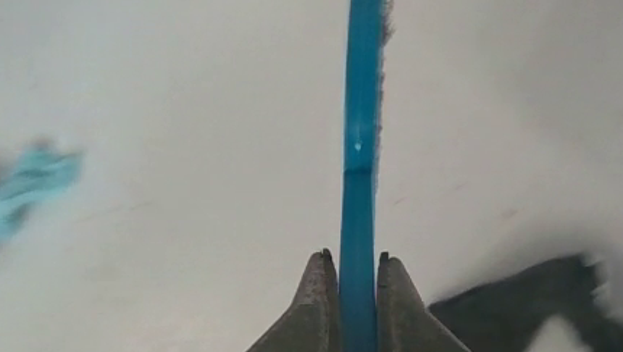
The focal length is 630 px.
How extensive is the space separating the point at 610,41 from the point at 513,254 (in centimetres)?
11.4

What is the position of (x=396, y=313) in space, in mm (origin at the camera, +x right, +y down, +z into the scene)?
(14, 23, 101)

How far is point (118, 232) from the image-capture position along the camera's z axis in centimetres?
39.1

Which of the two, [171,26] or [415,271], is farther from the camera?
[171,26]

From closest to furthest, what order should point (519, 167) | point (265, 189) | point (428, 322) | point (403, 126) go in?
point (428, 322) → point (519, 167) → point (403, 126) → point (265, 189)

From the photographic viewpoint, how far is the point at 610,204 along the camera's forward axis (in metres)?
0.29

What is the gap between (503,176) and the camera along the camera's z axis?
307 mm

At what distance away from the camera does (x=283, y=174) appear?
1.156 feet

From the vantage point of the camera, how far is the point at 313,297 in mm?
112

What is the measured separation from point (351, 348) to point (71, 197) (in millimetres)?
350

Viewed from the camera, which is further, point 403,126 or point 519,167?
point 403,126

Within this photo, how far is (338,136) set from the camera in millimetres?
341

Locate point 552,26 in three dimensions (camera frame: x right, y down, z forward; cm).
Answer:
(12.0, -7.4, 30.3)

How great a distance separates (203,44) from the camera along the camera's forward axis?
0.38m

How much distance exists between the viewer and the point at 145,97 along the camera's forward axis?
39.0cm

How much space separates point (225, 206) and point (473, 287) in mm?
147

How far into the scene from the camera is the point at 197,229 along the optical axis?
1.216 ft

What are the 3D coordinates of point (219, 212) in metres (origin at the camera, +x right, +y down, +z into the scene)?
(-0.052, 0.021, 0.366)

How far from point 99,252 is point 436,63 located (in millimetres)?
234

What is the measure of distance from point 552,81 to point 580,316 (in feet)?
0.38

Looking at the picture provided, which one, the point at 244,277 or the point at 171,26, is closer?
the point at 244,277

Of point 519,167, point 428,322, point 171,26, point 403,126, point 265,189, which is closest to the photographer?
point 428,322
